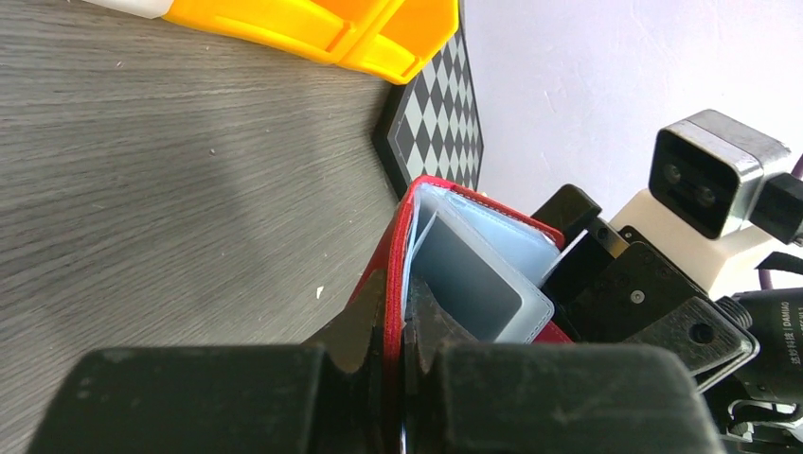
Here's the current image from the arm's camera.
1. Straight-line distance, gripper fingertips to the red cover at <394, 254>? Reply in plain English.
Right now, the red cover at <394, 254> is 0.035 m from the gripper tips.
